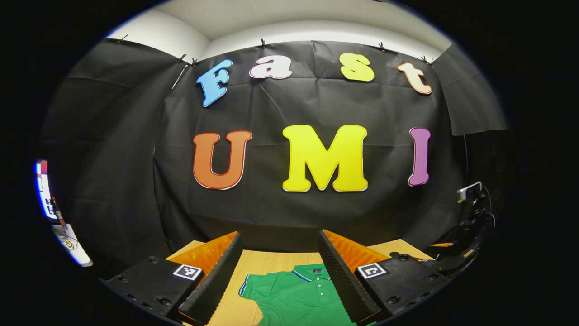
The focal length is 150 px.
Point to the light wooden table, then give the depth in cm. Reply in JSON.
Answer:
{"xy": [267, 260], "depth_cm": 46.6}

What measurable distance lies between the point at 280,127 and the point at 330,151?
226 mm

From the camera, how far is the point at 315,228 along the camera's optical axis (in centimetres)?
54.0

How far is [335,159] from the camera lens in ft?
1.79

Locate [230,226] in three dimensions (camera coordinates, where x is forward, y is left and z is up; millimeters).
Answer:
(546, 256, -307)

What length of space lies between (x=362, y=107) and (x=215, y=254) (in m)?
0.72

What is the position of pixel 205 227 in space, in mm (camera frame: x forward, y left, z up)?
(546, 393, -337)

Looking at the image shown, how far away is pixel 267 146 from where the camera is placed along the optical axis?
1.853 ft

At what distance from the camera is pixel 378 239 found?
534mm

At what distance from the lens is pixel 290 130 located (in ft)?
1.81

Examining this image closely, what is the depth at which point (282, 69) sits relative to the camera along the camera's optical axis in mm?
564

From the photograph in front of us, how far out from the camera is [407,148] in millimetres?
522

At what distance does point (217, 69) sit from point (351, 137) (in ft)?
2.68

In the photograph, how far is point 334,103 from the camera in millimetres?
556

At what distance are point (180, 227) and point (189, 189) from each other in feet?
0.88

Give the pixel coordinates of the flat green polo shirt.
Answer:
(298, 296)
